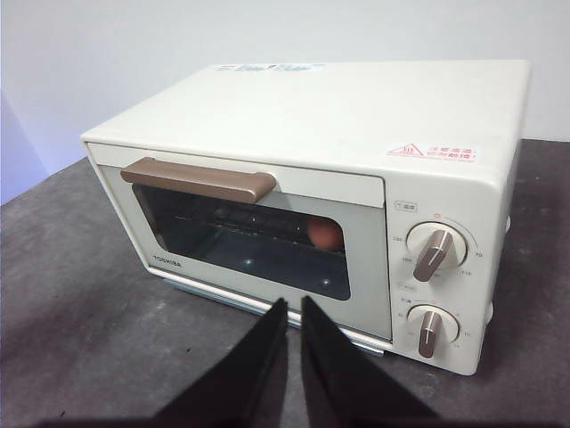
What distance separates point 501,108 from point 145,131 in meters?

0.282 m

Checking: how far is point 175,117 from point 69,354 in meters?

0.278 m

Give me the depth of point 487,240. (in meters)

0.234 m

Looking at this photo, is point 69,354 farther from the camera than point 96,94? Write 1 for yes and 0 for no.

0

Compare the depth of point 175,117 and point 501,108. Which is farther?

point 175,117

Tell me which of point 145,131 and point 527,218 is more distant from the lens.

point 527,218

